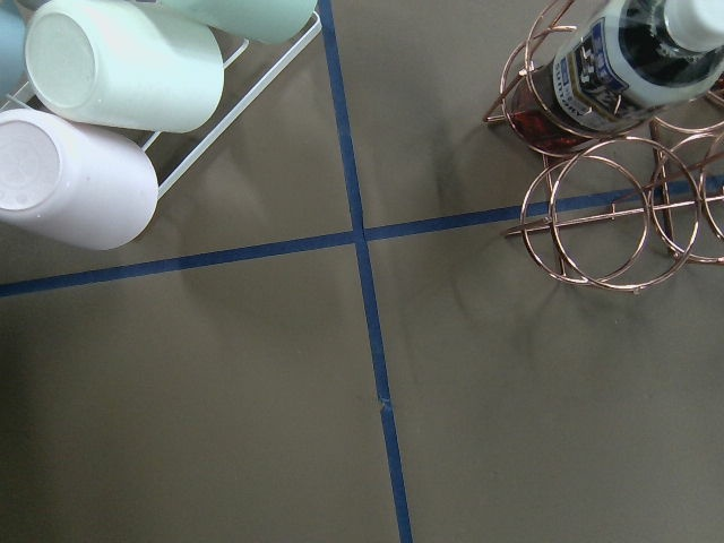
<question>How far is the surface at (x=492, y=299) from the surface at (x=661, y=437)?</question>
<answer>approximately 0.173m</answer>
<question>Say whether the surface at (x=661, y=437) is located less than 0.2m from the camera that shot this. (yes/no)</question>
<answer>no</answer>
<question>Based on this photo, what's the distance between the surface at (x=544, y=114) and the surface at (x=17, y=293)?</question>
<answer>approximately 0.415m</answer>
<question>Estimate the camera's range to the surface at (x=544, y=114).</question>
<answer>approximately 0.309m</answer>
